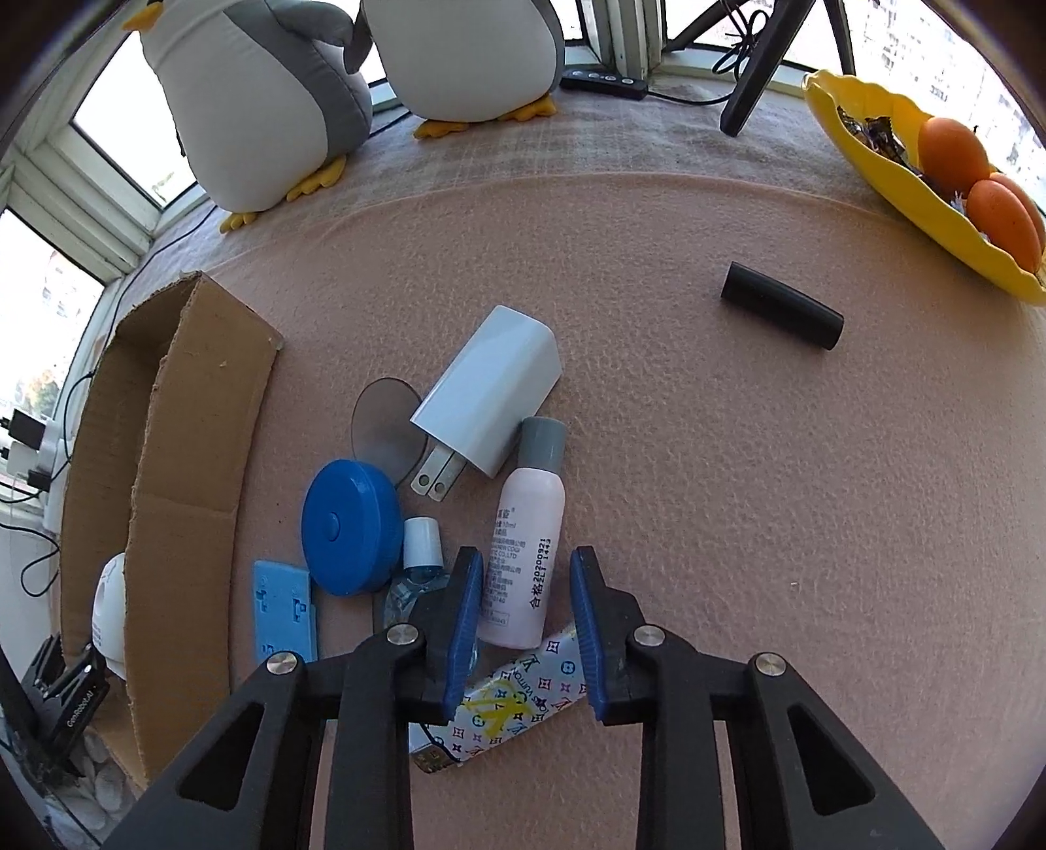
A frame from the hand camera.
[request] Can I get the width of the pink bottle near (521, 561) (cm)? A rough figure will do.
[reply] I'd estimate 2 cm.
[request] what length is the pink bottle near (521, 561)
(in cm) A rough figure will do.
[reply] Best guess, 7 cm.
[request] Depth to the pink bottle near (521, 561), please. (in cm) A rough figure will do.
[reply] It's 11 cm away.
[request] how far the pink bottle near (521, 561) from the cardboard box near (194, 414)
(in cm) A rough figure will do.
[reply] ~15 cm
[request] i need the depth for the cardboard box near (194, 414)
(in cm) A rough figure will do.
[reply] Maybe 13 cm.
